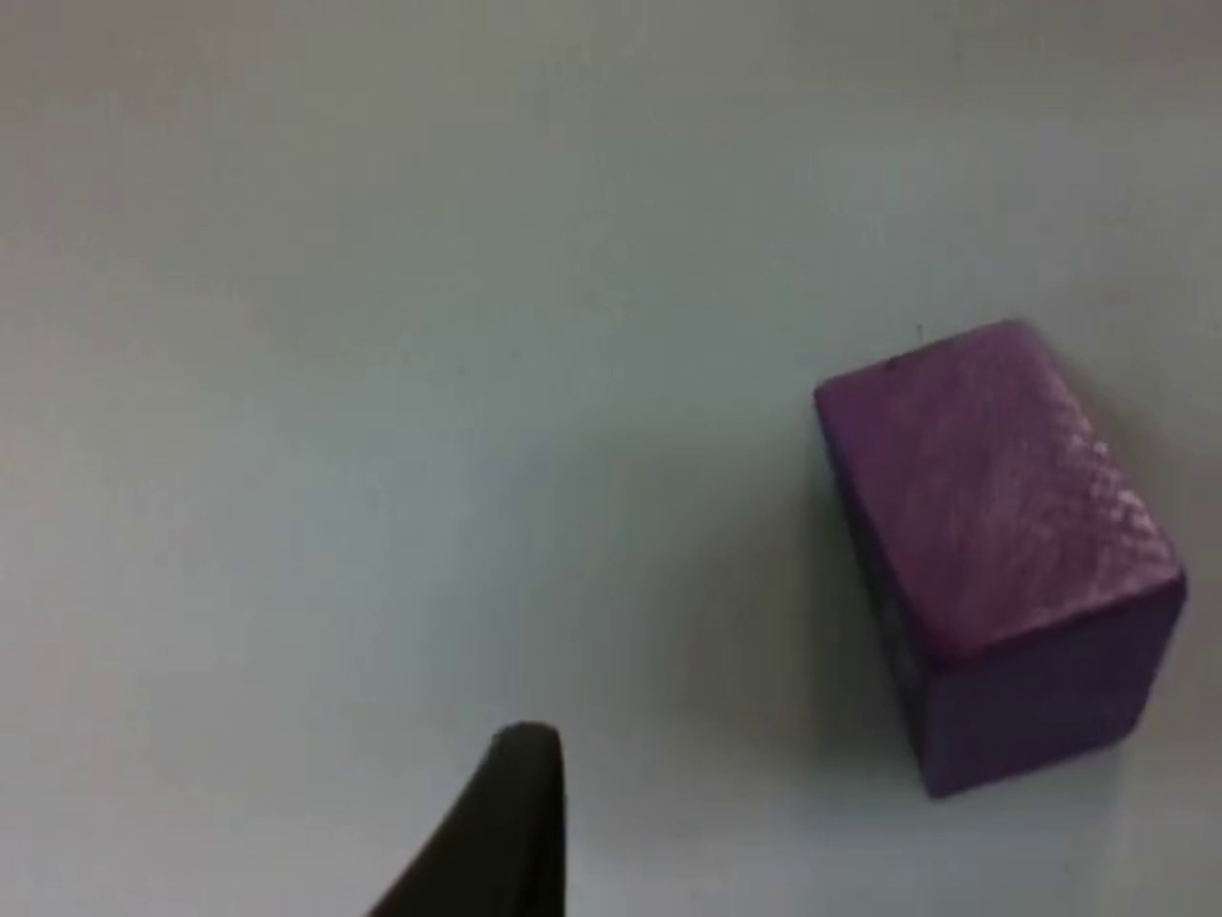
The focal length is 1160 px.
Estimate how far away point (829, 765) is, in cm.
16.2
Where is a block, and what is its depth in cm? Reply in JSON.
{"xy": [1016, 612], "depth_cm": 12.4}
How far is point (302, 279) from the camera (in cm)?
15.0
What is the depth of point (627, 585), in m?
0.157
